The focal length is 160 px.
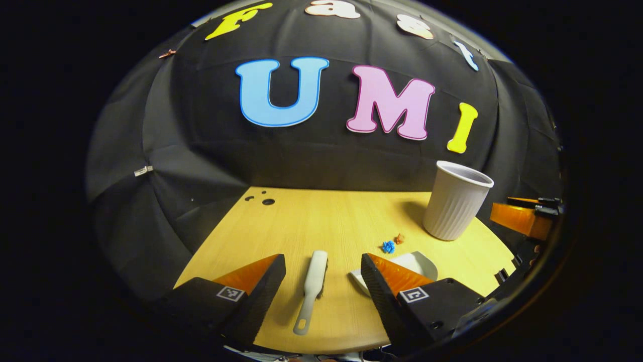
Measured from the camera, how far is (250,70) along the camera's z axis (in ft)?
1.208

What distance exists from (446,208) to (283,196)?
61.9 centimetres

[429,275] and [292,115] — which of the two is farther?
[292,115]

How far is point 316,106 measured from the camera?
46.7 centimetres

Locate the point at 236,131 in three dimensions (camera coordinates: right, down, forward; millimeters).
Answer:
(-309, -213, 504)

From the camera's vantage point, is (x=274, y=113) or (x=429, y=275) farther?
(x=274, y=113)

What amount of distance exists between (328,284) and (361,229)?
0.247m

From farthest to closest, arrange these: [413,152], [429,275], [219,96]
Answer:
1. [413,152]
2. [219,96]
3. [429,275]

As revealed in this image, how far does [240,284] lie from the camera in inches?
3.14

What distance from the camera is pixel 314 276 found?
0.265m

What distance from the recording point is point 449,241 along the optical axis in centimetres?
37.3

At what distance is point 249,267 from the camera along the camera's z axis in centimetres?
10.7

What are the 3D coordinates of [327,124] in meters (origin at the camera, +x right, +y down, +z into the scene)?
(0.021, -0.226, 0.515)

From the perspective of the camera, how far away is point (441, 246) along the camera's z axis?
0.362m

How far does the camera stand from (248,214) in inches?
21.17

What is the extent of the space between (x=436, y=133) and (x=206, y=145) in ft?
3.052

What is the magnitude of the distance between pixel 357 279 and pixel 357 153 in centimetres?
47.4

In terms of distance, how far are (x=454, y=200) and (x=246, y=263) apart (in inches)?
22.82

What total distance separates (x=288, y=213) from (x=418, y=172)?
57.8 centimetres

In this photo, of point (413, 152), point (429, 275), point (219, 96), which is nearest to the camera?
point (429, 275)

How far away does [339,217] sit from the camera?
21.60 inches

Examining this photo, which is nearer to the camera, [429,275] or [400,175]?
[429,275]

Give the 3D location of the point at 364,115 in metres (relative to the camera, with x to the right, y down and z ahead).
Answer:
(0.146, -0.261, 0.487)
